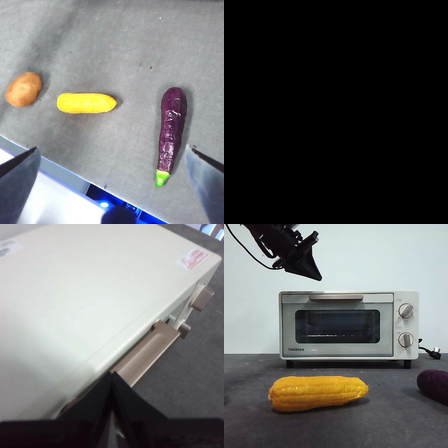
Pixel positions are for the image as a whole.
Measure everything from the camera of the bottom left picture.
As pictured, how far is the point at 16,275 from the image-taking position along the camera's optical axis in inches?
8.89

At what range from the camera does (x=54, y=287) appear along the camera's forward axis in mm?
221

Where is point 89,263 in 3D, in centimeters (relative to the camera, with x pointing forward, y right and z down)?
(25.0, -2.7, -8.6)

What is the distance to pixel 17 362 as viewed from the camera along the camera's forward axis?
166 mm

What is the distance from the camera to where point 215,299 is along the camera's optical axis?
1.791 feet

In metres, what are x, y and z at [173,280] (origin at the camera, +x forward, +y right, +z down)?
(0.243, 0.071, -0.063)

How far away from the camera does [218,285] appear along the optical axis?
0.583 m

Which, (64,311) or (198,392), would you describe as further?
(198,392)

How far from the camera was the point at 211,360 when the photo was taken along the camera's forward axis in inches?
16.96

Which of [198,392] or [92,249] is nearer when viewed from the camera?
[92,249]

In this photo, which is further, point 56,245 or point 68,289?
point 56,245

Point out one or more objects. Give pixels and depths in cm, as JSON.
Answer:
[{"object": "bar handle", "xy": [145, 355], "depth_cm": 19.7}]

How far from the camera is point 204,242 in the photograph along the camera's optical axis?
2.347 feet

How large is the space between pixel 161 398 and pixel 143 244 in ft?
0.833

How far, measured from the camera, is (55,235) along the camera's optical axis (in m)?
0.279

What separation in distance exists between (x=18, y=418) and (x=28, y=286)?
5.21 inches

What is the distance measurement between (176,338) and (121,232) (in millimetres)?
178

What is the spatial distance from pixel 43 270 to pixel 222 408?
362mm
